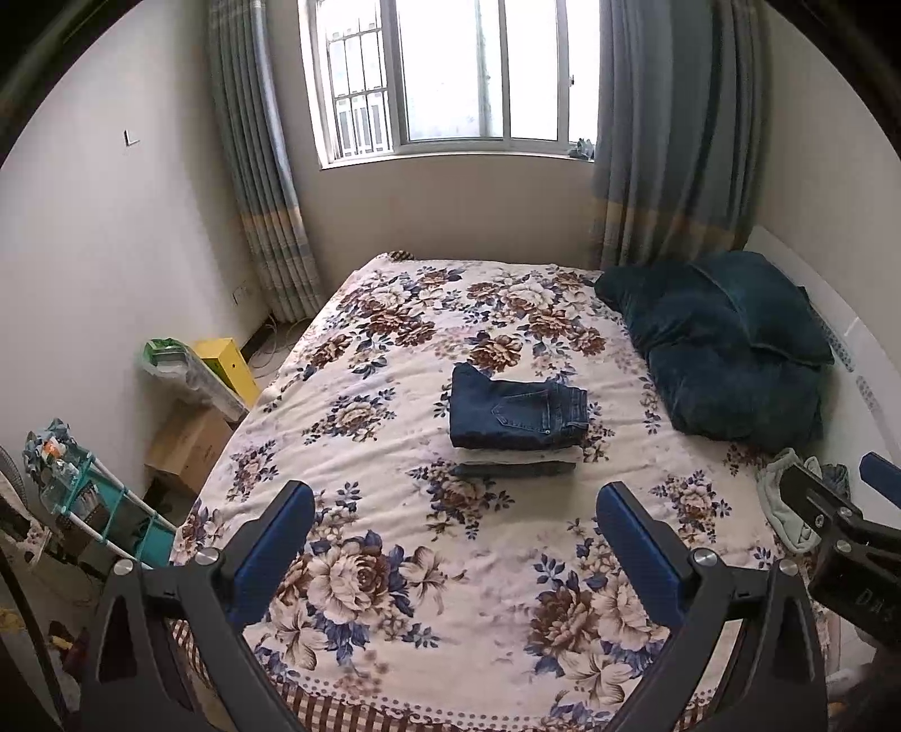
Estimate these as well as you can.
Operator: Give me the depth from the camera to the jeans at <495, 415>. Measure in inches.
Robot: 28.0in
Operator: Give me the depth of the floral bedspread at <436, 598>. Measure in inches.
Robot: 22.1in
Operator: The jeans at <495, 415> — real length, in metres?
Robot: 0.289m
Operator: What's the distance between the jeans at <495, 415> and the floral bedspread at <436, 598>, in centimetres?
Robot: 39.0cm
